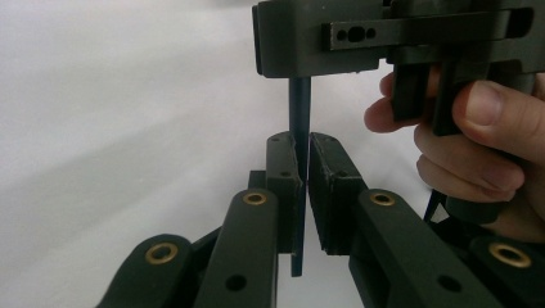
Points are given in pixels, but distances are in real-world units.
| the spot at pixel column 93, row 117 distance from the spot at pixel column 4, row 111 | 3 centimetres |
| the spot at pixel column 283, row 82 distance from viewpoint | 24 centimetres |
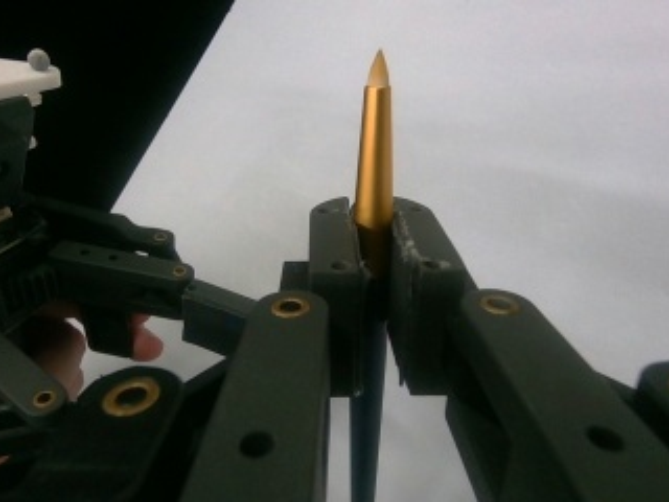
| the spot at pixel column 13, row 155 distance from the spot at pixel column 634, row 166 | 21 centimetres |
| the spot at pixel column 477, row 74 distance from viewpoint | 22 centimetres |
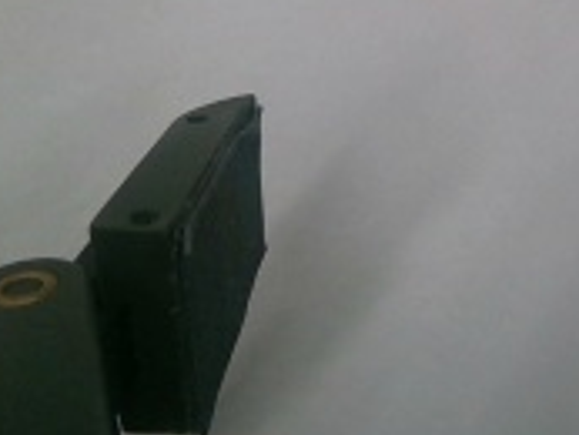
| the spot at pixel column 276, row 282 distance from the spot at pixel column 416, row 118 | 4 centimetres |
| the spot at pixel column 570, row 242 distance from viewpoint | 15 centimetres |
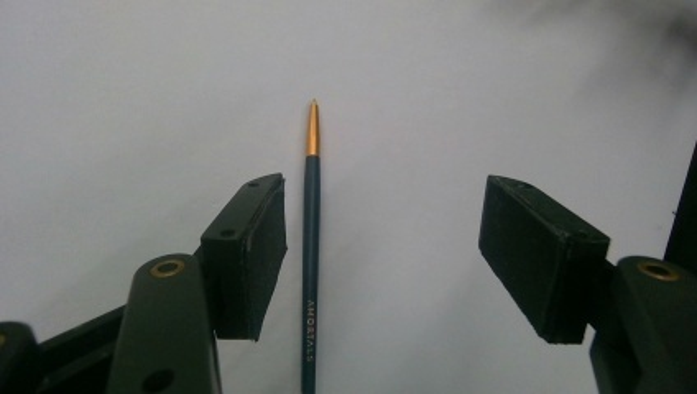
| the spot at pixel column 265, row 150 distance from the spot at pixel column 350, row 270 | 8 centimetres |
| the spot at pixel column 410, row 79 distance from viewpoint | 24 centimetres |
